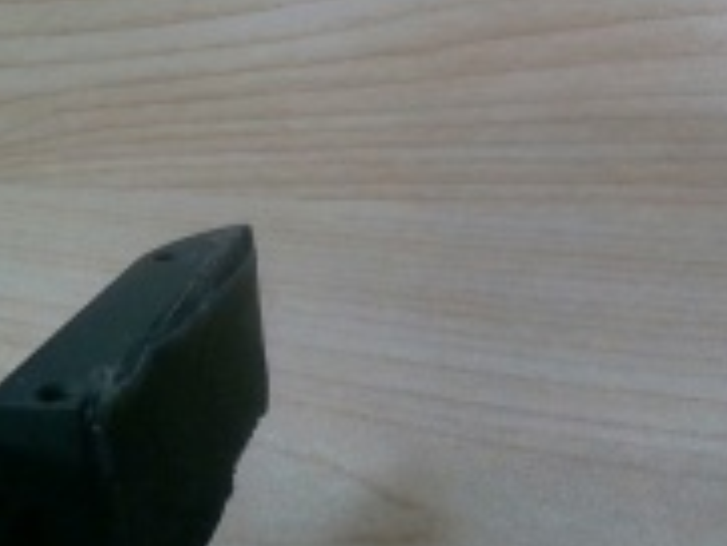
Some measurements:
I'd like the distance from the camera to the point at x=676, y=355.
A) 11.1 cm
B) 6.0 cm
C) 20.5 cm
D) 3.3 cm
A

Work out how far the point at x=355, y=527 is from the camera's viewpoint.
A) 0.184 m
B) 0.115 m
B

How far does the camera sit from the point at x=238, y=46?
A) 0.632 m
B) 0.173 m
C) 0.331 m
B

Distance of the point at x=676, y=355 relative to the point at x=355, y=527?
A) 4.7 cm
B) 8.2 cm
A

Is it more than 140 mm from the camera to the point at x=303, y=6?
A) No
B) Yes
B

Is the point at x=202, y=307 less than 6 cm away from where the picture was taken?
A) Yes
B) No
B

